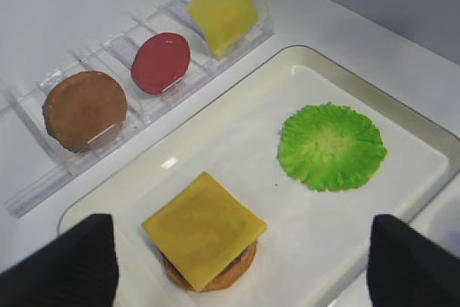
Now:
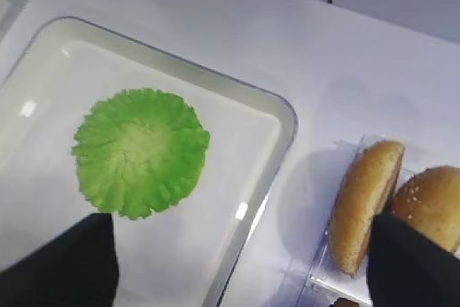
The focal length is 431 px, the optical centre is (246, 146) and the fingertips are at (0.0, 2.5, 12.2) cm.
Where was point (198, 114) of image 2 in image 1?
[382, 135]
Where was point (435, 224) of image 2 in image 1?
out of view
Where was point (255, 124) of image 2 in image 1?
[426, 156]
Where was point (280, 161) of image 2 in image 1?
[443, 186]
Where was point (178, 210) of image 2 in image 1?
[347, 195]
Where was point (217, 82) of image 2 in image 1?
[404, 116]
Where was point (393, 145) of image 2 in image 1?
out of view
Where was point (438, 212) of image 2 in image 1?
out of view
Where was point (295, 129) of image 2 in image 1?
out of view
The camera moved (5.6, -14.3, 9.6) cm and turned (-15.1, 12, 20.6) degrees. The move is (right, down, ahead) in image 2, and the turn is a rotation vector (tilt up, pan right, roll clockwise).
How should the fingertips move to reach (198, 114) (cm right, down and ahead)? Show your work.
Match in image 1: (382, 135)
Lens distortion: small
Without the rotation = (382, 135) rotated by (15.1, -12, -20.6) degrees = (260, -10)
Parallax in y = -10 - 114 = -124 px
Pixels from centre = -10 - 146 = -156 px
Depth = (focal length * move down - pixels from centre * move ahead) / parallax = (431 * (-14.3) - (-156) * 9.6) / (-124) = (-6163.3 - (-1497.6)) / (-124) = -4665.7 / (-124) = 37.6 cm
Right of the camera = (x - centre x) * depth / focal length = (198 - 246) * 37.6 / 431 = -4.2 cm
Down from the camera = (y - centre y) * depth / focal length = (114 - 146) * 37.6 / 431 = -2.8 cm
From the fingertips = (right, down, depth) - fingertips = (-4.2, -2.8, 37.6) - (0.0, 2.5, 12.2) = (-4.2, -5.3, 25.4) cm
Would closing now pinch that exact spot? no
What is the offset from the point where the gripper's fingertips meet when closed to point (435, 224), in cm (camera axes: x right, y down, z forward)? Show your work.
Match in image 1: out of view, so can't triangulate
Depth ~ 24.8 cm
Right of the camera = (x - centre x) * depth / focal length = (435 - 246) * 24.8 / 431 = 10.9 cm
Down from the camera = (y - centre y) * depth / focal length = (224 - 146) * 24.8 / 431 = 4.5 cm
From the fingertips = (right, down, depth) - fingertips = (10.9, 4.5, 24.8) - (0.0, 2.5, 12.2) = (10.9, 2.0, 12.6) cm
Would closing now pinch that exact spot? no
